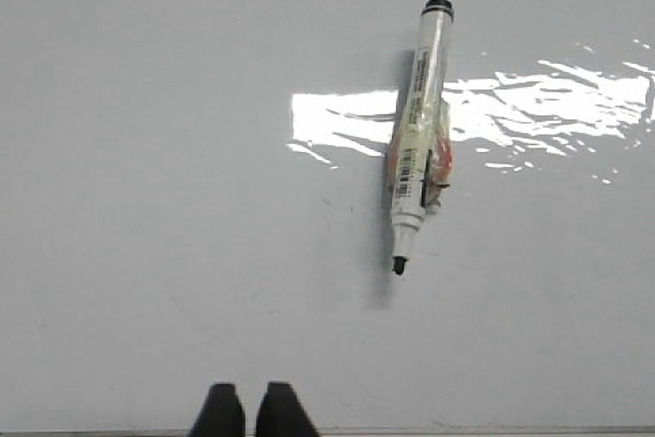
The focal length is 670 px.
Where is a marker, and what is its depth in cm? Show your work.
Location: (419, 152)
Endpoints: (394, 136), (446, 137)
Size in pixels = √((446 - 394)² + (137 - 136)²) = 52 px
Actual size ≈ 2.5 cm
Depth = focal length · actual size / size in pixels = 670 · 2.5 / 52 = 32.2 cm
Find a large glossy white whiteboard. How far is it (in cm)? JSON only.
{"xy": [82, 224], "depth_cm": 31.5}
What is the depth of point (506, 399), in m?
0.29
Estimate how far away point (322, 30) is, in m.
0.34
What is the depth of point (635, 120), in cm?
32.9
